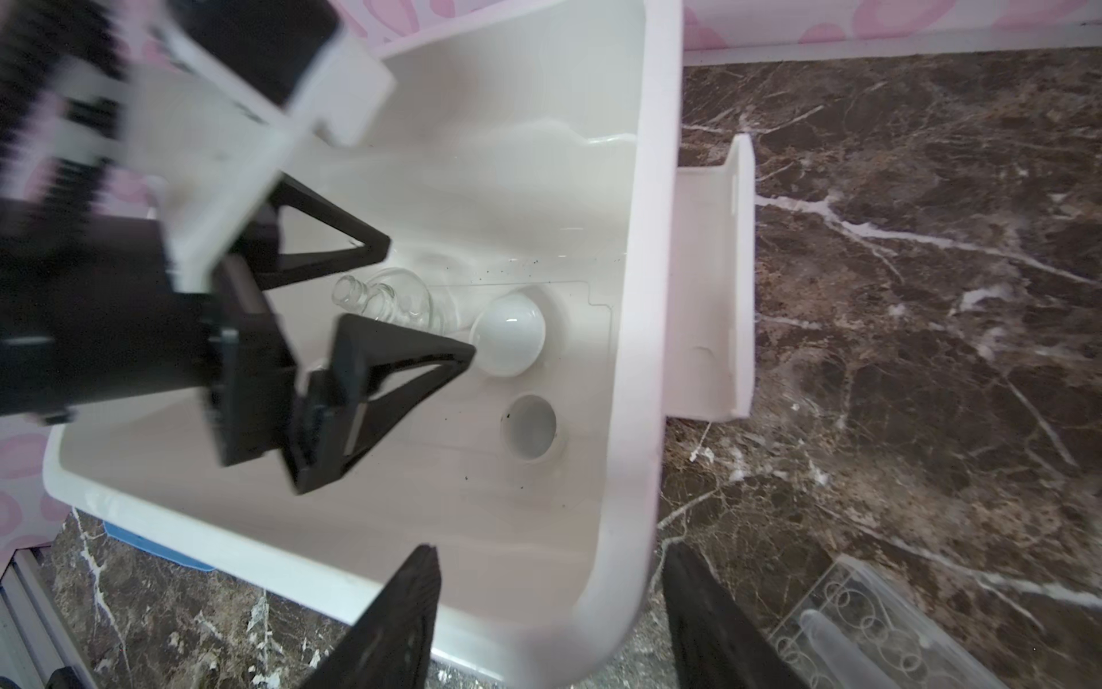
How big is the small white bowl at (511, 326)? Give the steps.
Real size: about 6.9 cm
Edge pixels: (484, 372), (532, 300)
Size in pixels = sqrt((532 - 484)^2 + (372 - 300)^2) = 87 px
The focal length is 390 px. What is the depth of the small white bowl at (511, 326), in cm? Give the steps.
Distance = focal length * real size / size in pixels = 390 * 6.9 / 87 = 30.9 cm
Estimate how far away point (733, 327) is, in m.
0.12
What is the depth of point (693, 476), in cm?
24.8
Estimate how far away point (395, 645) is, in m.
0.07
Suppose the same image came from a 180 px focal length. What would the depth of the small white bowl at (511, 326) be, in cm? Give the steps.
Distance = focal length * real size / size in pixels = 180 * 6.9 / 87 = 14.3 cm
